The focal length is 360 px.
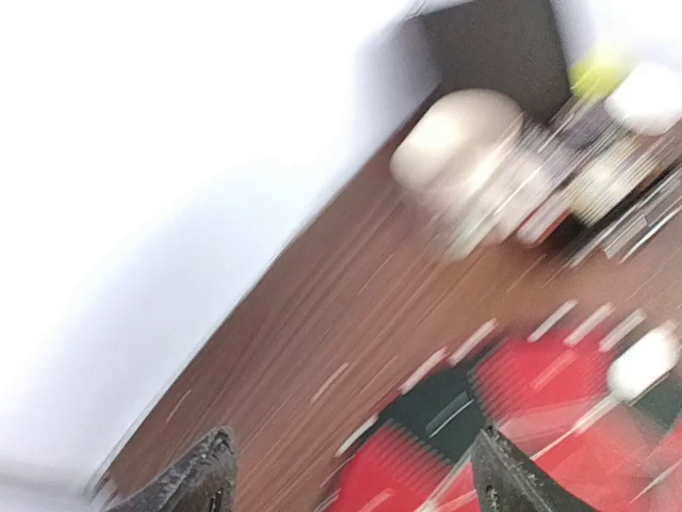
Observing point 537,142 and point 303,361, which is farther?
point 537,142

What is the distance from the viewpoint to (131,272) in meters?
0.351

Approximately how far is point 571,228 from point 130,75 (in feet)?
1.676

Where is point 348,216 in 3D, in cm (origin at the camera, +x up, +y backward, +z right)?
(7.2, -50.7, -0.4)

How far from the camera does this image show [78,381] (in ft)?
1.104

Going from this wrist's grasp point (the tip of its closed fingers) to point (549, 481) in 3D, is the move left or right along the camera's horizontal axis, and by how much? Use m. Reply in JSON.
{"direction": "right", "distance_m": 0.042}

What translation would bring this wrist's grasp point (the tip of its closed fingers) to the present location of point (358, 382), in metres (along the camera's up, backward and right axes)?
(-0.072, -0.280, 0.007)

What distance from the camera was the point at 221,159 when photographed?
1.253 feet

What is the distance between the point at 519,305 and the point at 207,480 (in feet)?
1.225

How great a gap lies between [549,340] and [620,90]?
1.947ft

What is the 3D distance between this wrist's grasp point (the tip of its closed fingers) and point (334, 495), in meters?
0.280

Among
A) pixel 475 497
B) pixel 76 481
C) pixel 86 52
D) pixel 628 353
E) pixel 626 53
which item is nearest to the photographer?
pixel 86 52

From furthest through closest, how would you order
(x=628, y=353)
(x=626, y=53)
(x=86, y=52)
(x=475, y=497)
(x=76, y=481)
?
(x=626, y=53) → (x=76, y=481) → (x=628, y=353) → (x=475, y=497) → (x=86, y=52)

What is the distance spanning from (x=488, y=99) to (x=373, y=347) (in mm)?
369

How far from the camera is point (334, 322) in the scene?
42.1 centimetres

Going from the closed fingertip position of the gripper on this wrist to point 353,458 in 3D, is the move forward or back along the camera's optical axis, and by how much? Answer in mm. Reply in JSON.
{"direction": "forward", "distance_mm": 234}

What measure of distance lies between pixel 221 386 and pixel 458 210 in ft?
1.128

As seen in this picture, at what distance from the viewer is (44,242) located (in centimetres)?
25.9

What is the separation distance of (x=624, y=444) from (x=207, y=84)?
567 millimetres

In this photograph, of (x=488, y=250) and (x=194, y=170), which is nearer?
(x=194, y=170)

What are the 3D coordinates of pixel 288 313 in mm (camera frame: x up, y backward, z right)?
(-58, -445, -80)

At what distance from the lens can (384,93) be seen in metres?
0.531

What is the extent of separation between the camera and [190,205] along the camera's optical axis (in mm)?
377

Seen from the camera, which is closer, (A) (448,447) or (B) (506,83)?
(A) (448,447)

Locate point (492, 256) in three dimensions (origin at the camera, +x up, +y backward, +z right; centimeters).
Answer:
(1.2, -41.3, 17.2)

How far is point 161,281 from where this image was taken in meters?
0.387

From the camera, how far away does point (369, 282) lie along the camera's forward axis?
439mm
